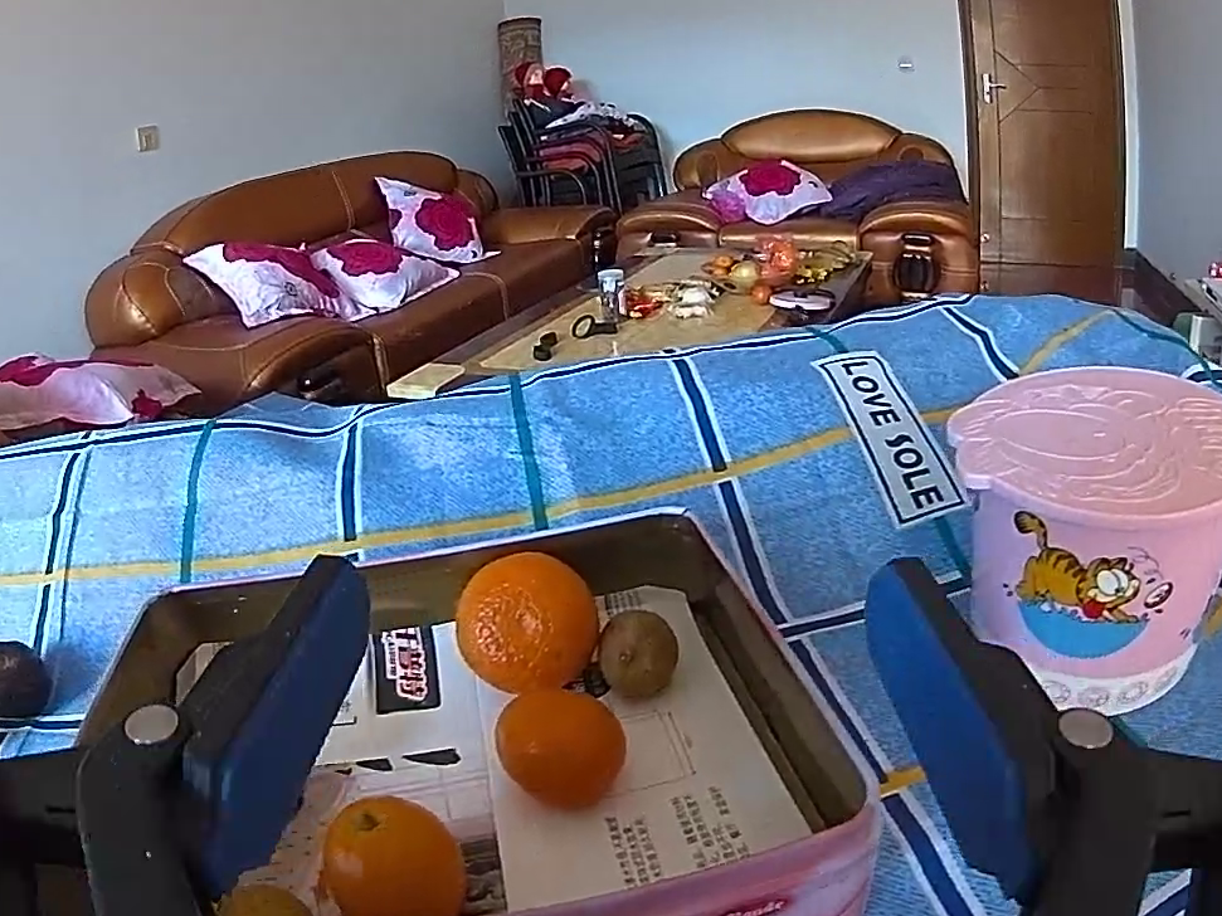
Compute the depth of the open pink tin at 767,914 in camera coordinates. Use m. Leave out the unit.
0.127
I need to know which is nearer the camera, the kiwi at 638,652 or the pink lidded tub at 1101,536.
pink lidded tub
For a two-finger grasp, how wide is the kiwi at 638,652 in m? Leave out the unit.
0.026
